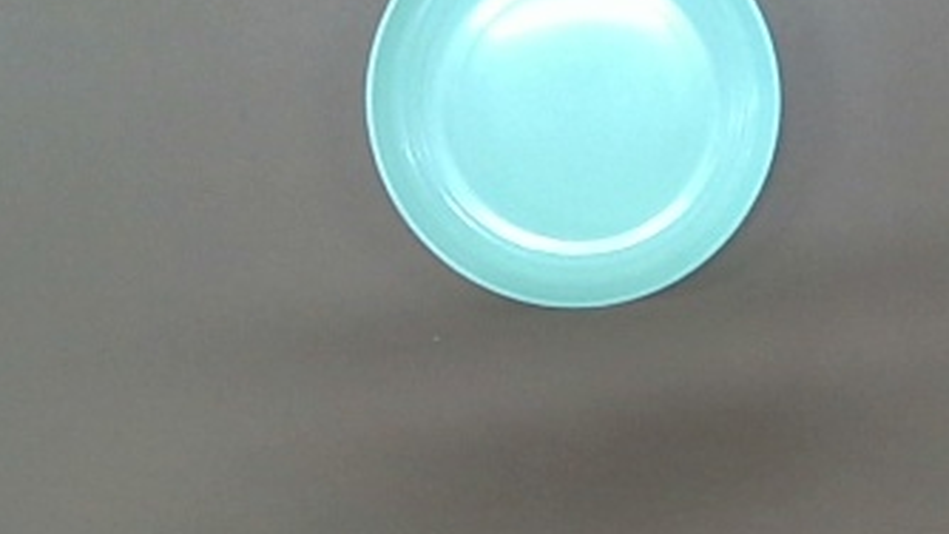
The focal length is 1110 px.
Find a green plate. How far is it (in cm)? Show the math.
Position in the image: (572, 69)
Edges: (367, 99), (779, 99)
Apparent size = 779 - 367 = 412 px
Real size: about 19.8 cm
Depth = focal length * real size / apparent size = 1110 * 19.8 / 412 = 53.3 cm
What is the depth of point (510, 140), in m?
0.547
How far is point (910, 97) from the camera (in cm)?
55.0
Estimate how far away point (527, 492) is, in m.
0.582
